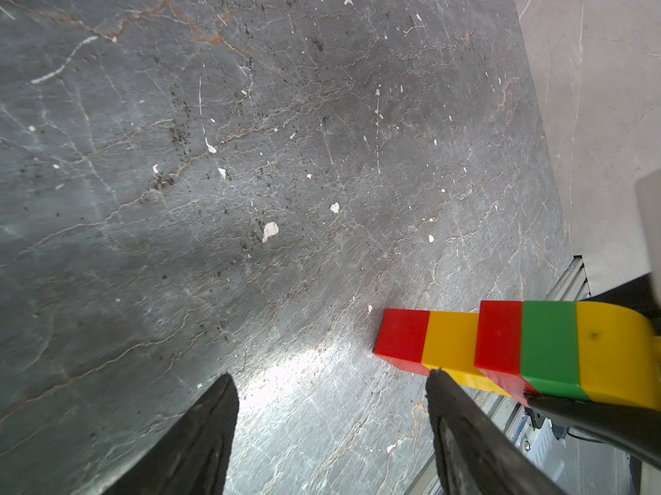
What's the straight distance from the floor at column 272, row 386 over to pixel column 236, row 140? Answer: About 12.6 centimeters
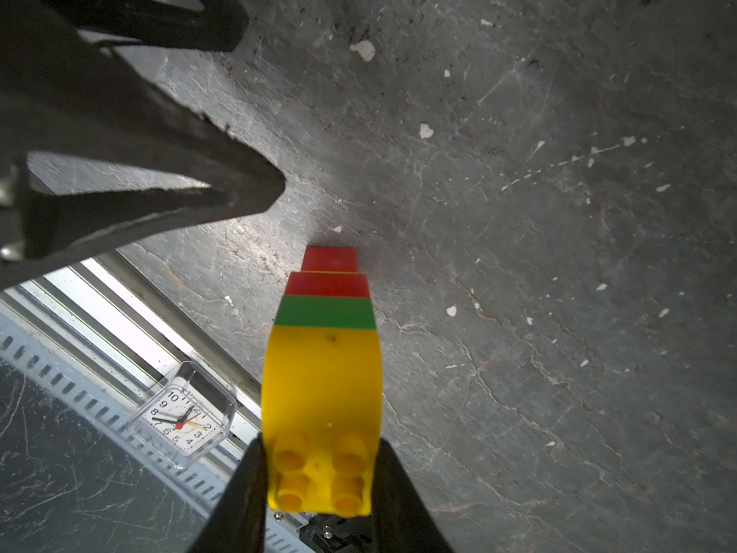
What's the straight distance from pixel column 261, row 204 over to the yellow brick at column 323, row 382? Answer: About 5.2 centimeters
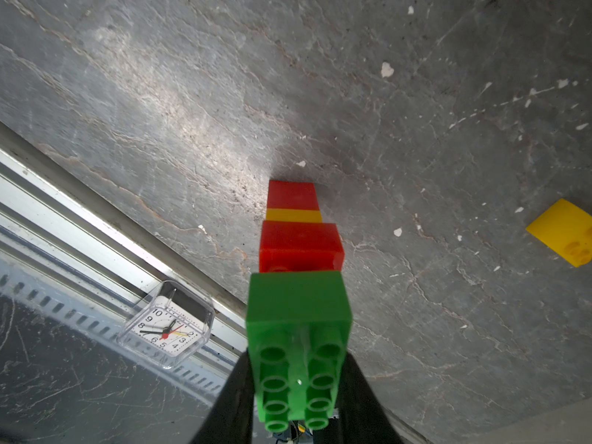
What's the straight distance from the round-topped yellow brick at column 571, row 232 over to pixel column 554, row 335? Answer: About 17.6 centimeters
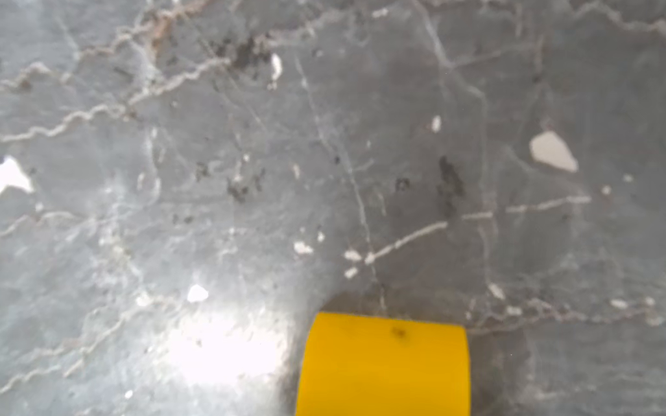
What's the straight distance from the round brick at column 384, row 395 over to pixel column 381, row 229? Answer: About 2.9 centimeters
